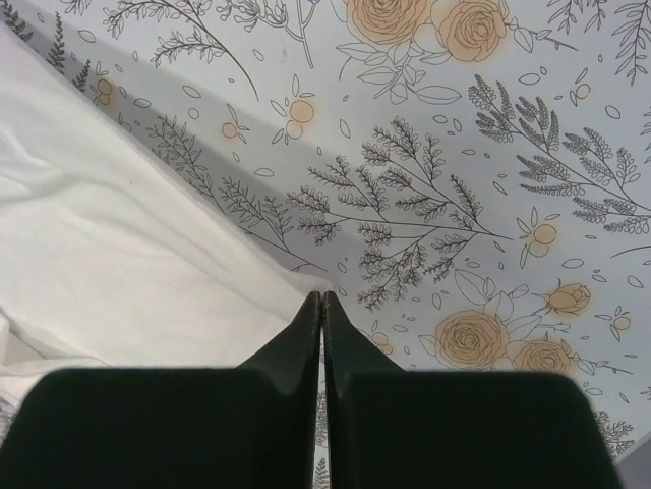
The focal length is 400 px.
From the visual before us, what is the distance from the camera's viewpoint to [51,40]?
0.732 ft

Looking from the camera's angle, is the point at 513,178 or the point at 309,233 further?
the point at 309,233

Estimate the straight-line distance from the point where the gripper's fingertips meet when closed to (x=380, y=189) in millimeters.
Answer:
86

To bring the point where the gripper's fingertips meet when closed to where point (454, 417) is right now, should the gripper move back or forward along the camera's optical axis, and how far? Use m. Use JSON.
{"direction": "back", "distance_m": 0.118}

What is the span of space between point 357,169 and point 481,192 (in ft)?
0.210

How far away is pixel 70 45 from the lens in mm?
222

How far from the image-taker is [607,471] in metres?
0.029

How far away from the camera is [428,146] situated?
0.654 ft

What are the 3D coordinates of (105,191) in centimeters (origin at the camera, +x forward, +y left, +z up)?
(24.8, 13.8, 3.6)

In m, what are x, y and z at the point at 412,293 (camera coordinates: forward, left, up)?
(0.227, -0.049, -0.025)

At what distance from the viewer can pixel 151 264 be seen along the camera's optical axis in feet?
0.875

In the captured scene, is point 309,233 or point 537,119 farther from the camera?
point 309,233

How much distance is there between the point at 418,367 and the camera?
241 mm

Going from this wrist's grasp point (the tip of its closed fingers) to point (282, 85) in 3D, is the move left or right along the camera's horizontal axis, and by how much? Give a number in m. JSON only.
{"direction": "left", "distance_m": 0.021}

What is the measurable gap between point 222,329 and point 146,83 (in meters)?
0.158

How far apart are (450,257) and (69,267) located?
0.261 meters

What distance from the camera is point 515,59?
0.179 metres

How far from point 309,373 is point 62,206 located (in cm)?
26.1

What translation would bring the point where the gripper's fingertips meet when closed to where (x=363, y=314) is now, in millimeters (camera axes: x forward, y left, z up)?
(88, -24, -19)

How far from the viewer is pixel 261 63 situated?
203mm

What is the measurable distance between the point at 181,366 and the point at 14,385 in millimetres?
149

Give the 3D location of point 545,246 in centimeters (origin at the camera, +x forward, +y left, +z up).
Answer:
(20.3, -11.2, 0.2)

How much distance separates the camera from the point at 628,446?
22.8cm

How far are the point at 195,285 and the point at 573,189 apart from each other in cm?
22.4

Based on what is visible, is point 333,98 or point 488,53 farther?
point 333,98
